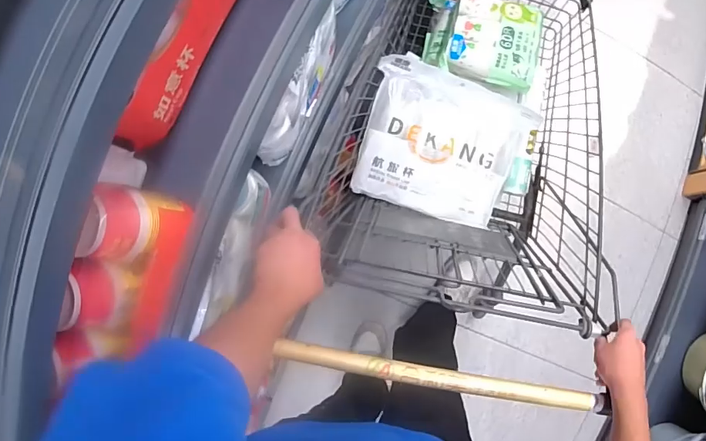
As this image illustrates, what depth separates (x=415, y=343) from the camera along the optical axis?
1337mm

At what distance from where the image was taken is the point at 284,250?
0.62 metres

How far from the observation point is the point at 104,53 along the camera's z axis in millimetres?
241

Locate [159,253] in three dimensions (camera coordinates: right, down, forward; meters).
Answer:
(-0.222, 0.032, 0.511)

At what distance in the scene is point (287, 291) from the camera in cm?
58.2

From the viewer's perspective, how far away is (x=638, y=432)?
45.7 centimetres

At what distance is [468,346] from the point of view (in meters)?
1.56

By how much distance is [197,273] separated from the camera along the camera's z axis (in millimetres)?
538

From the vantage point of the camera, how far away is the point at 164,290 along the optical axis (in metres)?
0.51

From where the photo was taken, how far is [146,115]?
483mm
